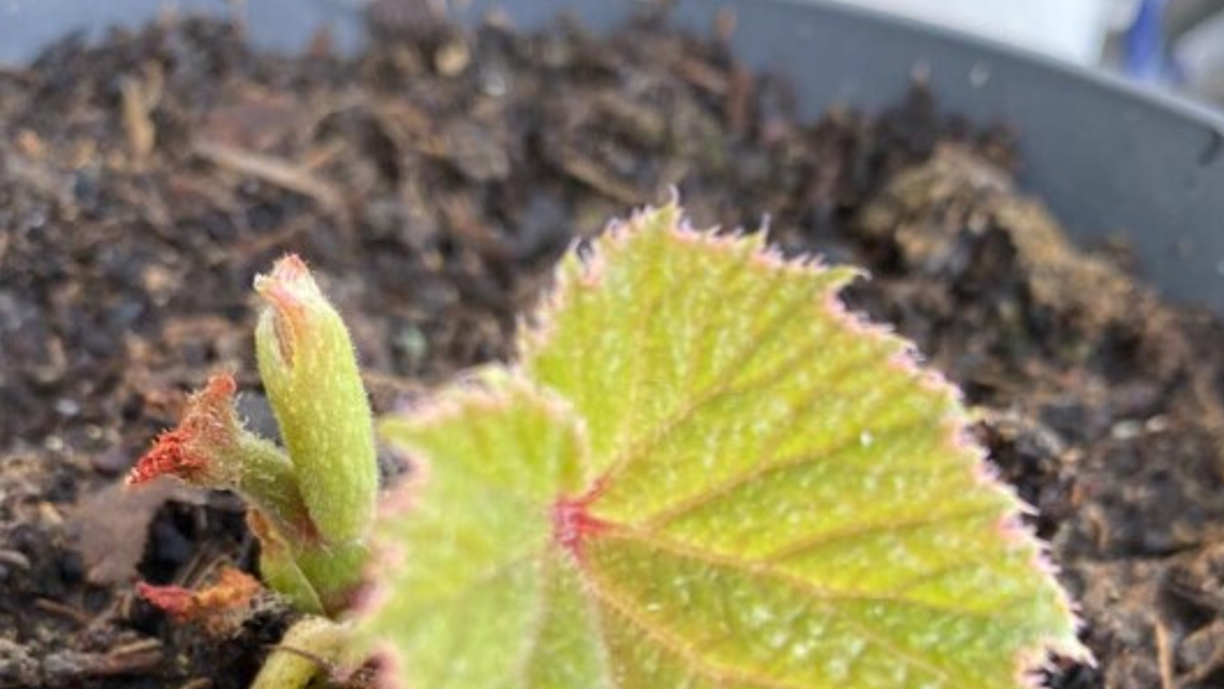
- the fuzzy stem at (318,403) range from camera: 12.4 cm.
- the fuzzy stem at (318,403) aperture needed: 0.5 cm.
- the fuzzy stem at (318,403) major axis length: 1.4 cm.
